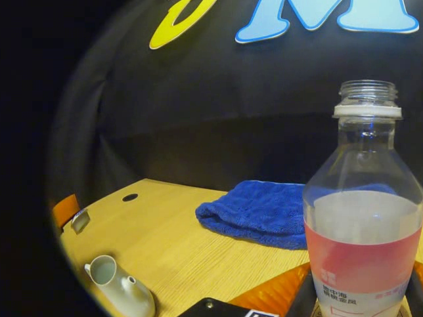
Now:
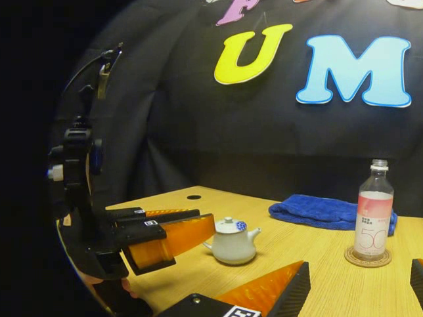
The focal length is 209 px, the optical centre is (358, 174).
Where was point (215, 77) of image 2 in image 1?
[150, 44]
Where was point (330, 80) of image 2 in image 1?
[286, 8]
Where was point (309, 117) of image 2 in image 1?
[254, 61]
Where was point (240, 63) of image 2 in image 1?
[176, 21]
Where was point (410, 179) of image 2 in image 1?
out of view
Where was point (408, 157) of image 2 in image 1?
[420, 110]
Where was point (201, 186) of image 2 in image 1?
[147, 179]
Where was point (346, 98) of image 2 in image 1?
[311, 26]
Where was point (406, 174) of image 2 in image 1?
[421, 138]
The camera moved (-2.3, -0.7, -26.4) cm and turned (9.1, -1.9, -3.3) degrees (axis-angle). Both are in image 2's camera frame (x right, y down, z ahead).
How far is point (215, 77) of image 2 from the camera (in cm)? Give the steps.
In image 1: (150, 44)
Lens distortion: too large to triangulate
Estimated depth ≈ 58.9 cm
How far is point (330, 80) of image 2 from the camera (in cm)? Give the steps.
In image 1: (286, 8)
Lens distortion: too large to triangulate
Estimated depth ≈ 60.3 cm
